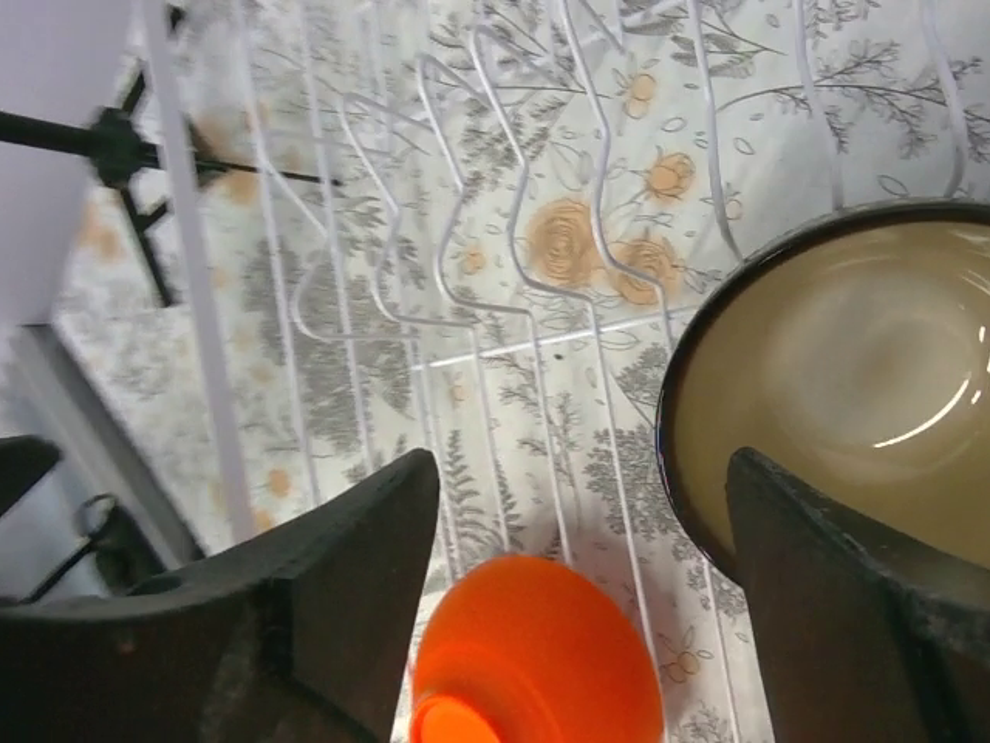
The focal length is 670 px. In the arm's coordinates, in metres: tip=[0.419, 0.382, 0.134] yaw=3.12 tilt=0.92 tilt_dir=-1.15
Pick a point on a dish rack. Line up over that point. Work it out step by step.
Dish rack: at (449, 70)
Going straight down, the gripper lands at: (746, 405)
Offset right in the picture: about -0.142 m
Offset up in the picture: about 0.153 m
Picture right, in the arm's axes = (cos(yaw), sin(yaw)) = (cos(3.12), sin(3.12)) = (-1.000, 0.022)
Picture up, in the arm's axes = (-sin(yaw), cos(yaw)) = (-0.022, -1.000)
Move = offset right * picture right + offset up * picture up = -0.142 * (-1.000, 0.022) + 0.153 * (-0.022, -1.000) = (0.139, -0.156) m
Goal = tip + move = (0.419, 0.382) + (0.139, -0.156) = (0.558, 0.226) m
Length of the move = sqrt(0.139^2 + (-0.156)^2) = 0.209 m
Lined up before moving (within 0.02 m)? 0.209 >= 0.02, so no
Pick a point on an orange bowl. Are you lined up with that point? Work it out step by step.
Orange bowl: at (535, 672)
Going straight down, the gripper lands at: (746, 405)
Offset right in the picture: about -0.060 m
Offset up in the picture: about -0.095 m
Picture right, in the arm's axes = (cos(yaw), sin(yaw)) = (cos(3.12), sin(3.12)) = (-1.000, 0.022)
Picture up, in the arm's axes = (-sin(yaw), cos(yaw)) = (-0.022, -1.000)
Move = offset right * picture right + offset up * picture up = -0.060 * (-1.000, 0.022) + (-0.095) * (-0.022, -1.000) = (0.062, 0.094) m
Goal = tip + move = (0.419, 0.382) + (0.062, 0.094) = (0.481, 0.476) m
Length of the move = sqrt(0.062^2 + 0.094^2) = 0.113 m
Lined up (within 0.02 m)? 0.113 >= 0.02, so no
